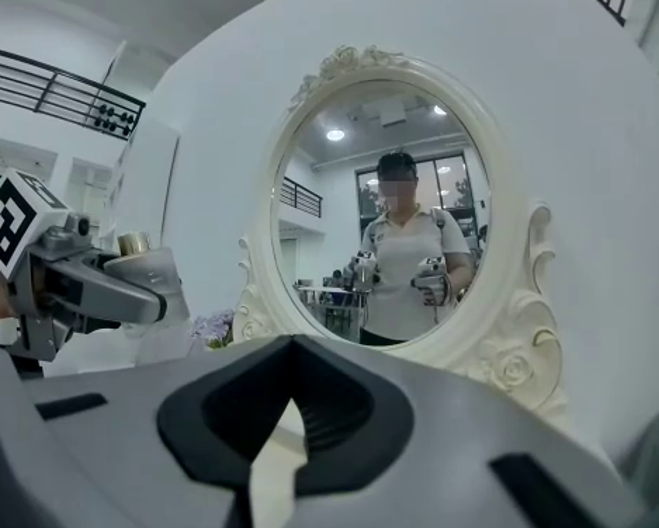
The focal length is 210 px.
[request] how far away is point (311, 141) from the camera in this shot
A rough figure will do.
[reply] 46 centimetres
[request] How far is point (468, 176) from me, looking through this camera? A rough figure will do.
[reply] 32 centimetres
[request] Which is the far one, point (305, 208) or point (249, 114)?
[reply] Point (249, 114)
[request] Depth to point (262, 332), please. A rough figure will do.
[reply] 46 centimetres
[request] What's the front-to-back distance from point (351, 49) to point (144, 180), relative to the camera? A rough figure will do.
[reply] 44 centimetres
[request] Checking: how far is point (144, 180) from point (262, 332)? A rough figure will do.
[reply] 102 centimetres
